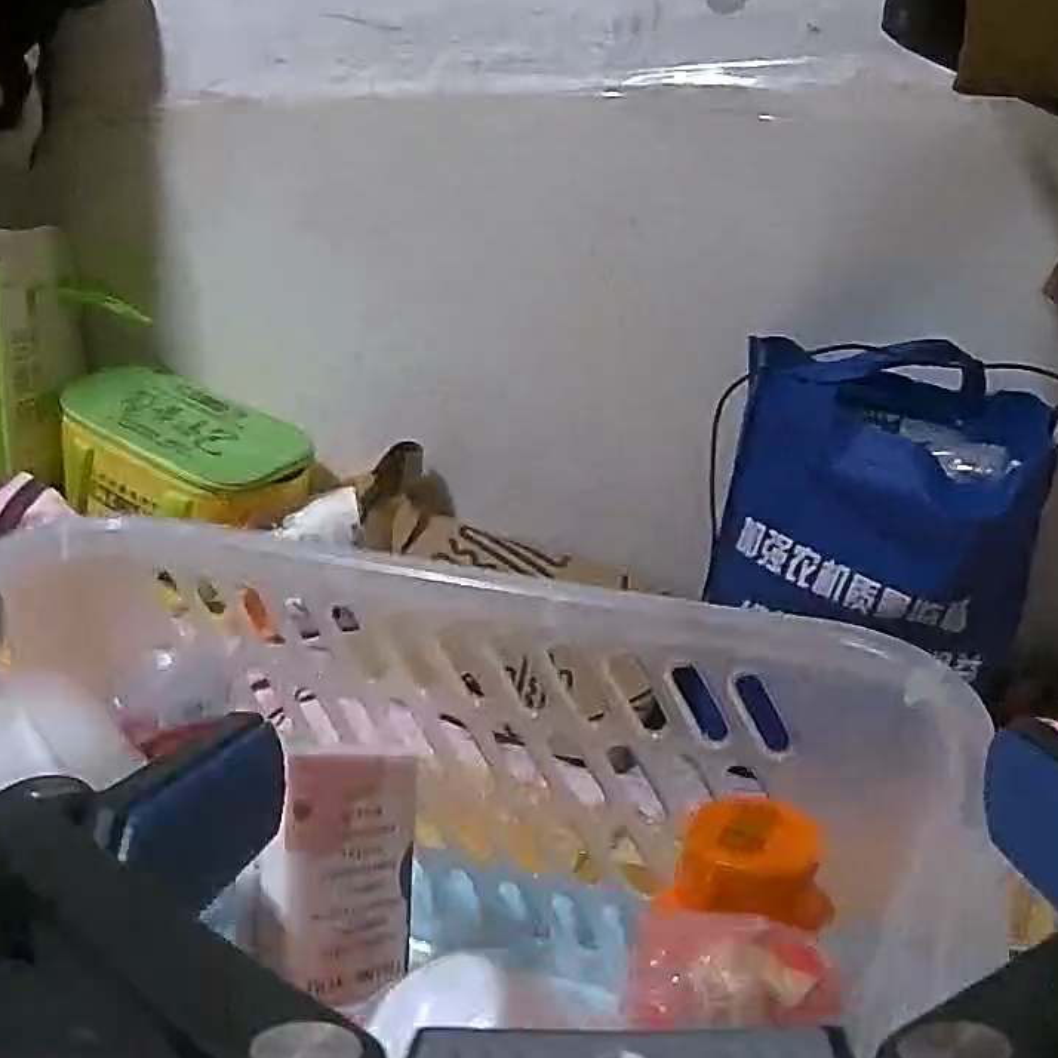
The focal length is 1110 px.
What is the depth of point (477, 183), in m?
0.983
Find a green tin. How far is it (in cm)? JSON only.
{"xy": [185, 436], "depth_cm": 106.4}
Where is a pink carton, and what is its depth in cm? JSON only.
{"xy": [345, 867], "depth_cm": 25.8}
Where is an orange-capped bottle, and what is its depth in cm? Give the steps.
Position in the image: (749, 854)
Edges: (680, 845), (819, 871)
Size in the image = sqrt((819 - 680)^2 + (871 - 845)^2) = 141 px
Physical size ≈ 3.3 cm
Depth = focal length * physical size / size in the image = 1110 * 3.3 / 141 = 26.0 cm
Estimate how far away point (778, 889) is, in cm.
23.9
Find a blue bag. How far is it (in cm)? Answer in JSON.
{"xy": [876, 497], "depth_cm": 79.0}
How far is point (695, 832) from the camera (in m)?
0.251
